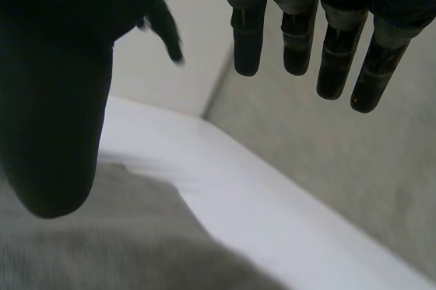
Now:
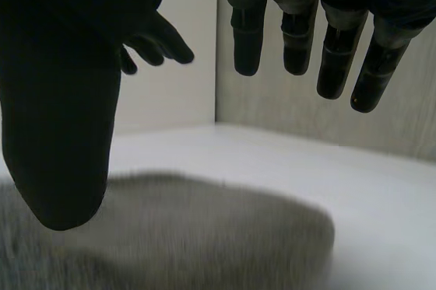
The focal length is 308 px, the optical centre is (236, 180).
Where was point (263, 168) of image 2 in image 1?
[227, 185]
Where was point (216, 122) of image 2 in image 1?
[204, 119]
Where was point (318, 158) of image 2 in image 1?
[280, 195]
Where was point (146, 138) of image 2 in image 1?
[130, 107]
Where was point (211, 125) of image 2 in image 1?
[199, 119]
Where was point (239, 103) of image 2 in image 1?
[232, 110]
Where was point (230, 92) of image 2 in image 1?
[228, 97]
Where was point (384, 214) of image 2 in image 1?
[313, 273]
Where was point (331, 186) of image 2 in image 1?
[279, 228]
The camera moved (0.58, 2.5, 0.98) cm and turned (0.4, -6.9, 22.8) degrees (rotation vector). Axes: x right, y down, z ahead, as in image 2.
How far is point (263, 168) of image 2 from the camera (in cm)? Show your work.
Same point in image 1: (227, 185)
Lens distortion: small
Without the rotation = (227, 185) rotated by (-0.4, 6.9, -22.8) degrees = (266, 183)
Disparity in y = 183 - 168 = 15 px
Pixels from centre = 183 - 180 = 3 px
Depth = (focal length · move down - pixels from centre · move ahead) / disparity = (308 · 2.5 - 3 · 0.98) / 15 = (770 - 2.94) / 15 = 767.06 / 15 = 51.1 cm
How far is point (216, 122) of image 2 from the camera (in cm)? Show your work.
Same point in image 1: (204, 119)
Lens distortion: small
Without the rotation = (204, 119) rotated by (-0.4, 6.9, -22.8) degrees = (220, 131)
Disparity in y = 131 - 122 = 9 px, too small to triangulate
Depth by eye ≈ 96.1 cm
